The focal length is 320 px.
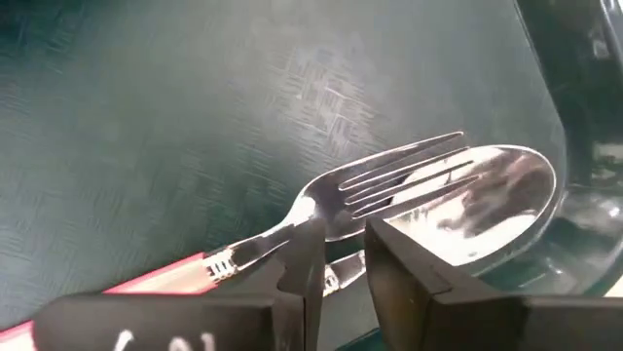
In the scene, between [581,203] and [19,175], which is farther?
[581,203]

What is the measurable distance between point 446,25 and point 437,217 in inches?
3.20

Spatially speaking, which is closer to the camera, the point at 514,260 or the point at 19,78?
the point at 19,78

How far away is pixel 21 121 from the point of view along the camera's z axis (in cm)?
11.3

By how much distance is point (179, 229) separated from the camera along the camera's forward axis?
12.0 cm

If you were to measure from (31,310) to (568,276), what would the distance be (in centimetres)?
20.6

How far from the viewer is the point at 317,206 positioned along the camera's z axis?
123 mm

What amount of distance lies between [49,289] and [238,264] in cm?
7.1

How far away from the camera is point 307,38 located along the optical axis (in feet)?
0.412

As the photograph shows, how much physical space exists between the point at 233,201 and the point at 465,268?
100mm

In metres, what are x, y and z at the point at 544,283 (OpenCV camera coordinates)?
(0.094, 0.043, 0.127)

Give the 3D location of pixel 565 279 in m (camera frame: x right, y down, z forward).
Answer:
(0.101, 0.041, 0.126)

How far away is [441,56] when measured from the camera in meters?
0.132

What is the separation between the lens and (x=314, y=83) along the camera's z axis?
126mm

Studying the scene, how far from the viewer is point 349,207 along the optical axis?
125mm

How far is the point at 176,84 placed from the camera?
120 millimetres
